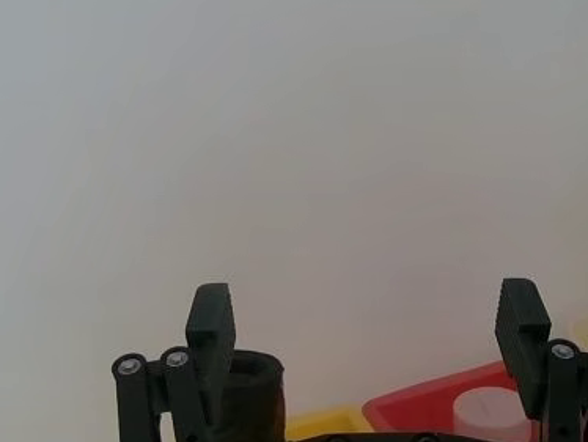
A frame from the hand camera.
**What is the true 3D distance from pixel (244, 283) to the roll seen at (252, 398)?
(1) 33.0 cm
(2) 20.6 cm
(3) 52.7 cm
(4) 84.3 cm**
2

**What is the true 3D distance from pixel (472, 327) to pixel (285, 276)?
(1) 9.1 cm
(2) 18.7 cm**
2

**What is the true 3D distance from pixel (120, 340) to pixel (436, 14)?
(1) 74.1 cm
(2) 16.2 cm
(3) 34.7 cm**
3

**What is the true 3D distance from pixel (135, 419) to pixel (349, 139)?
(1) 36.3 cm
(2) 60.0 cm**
1

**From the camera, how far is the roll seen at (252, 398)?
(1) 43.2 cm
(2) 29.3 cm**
2

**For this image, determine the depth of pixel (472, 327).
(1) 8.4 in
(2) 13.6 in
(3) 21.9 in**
3

